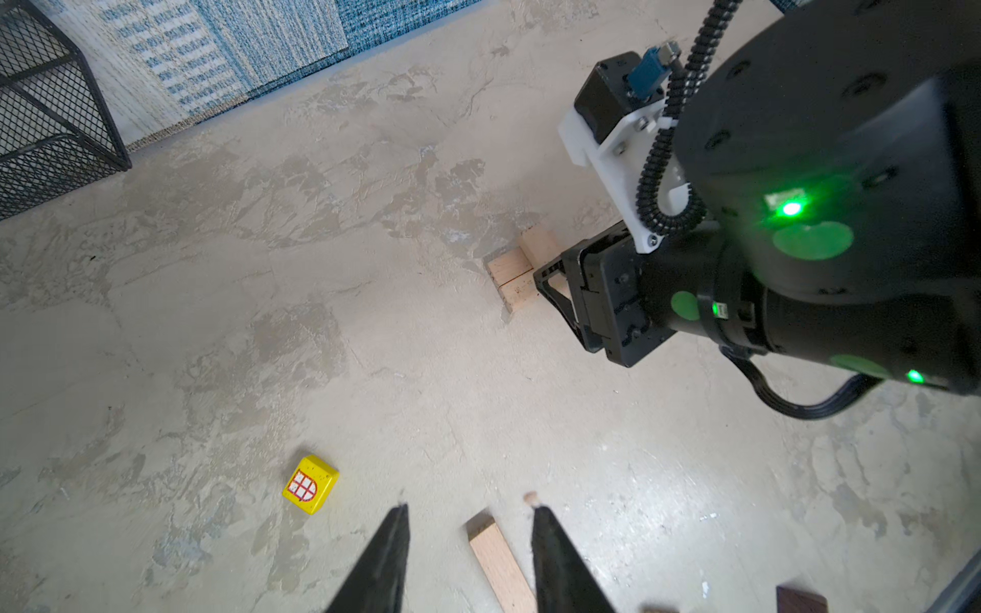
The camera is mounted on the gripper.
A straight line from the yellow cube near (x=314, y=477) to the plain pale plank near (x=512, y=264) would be 0.236 meters long.
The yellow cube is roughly 0.031 meters across.
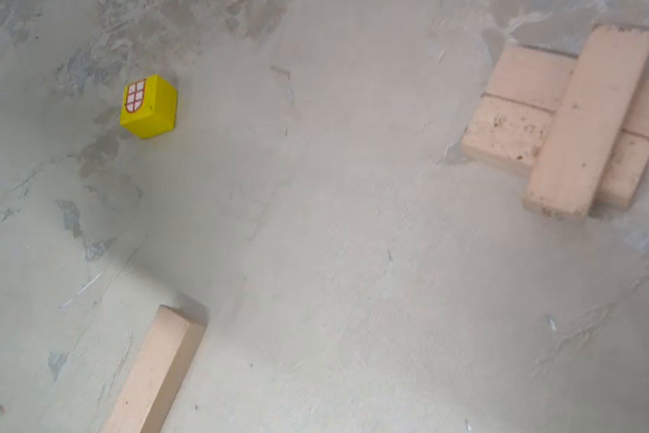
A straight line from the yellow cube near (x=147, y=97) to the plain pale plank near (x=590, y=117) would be 0.258 meters long.
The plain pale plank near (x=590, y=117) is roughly 0.024 meters across.
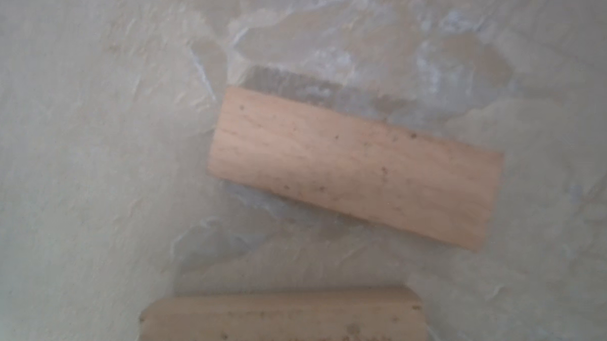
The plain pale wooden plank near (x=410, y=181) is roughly 0.024 meters across.
